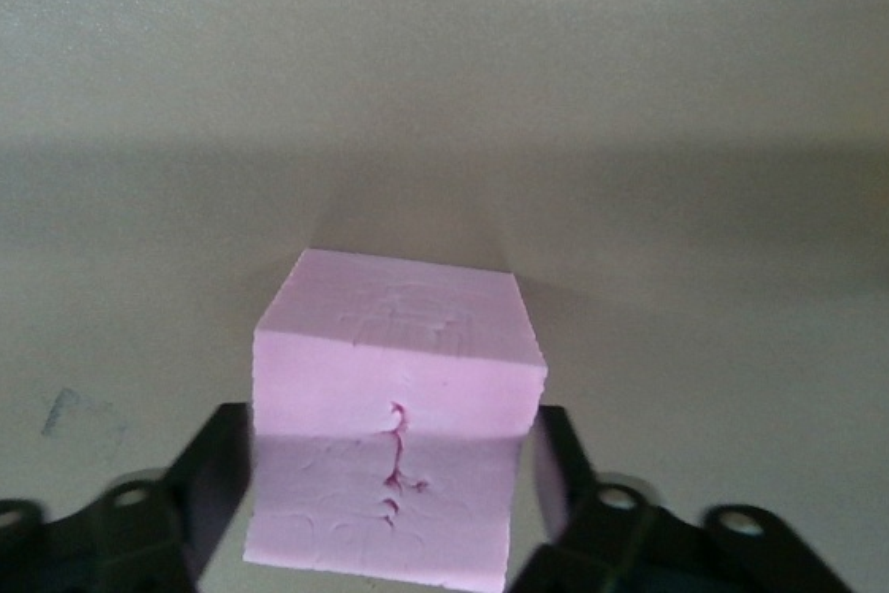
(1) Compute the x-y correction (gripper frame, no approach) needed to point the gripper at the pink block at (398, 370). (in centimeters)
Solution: right 0.4 centimetres; up 3.5 centimetres
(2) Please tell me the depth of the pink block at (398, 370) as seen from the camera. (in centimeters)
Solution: 12.6 centimetres
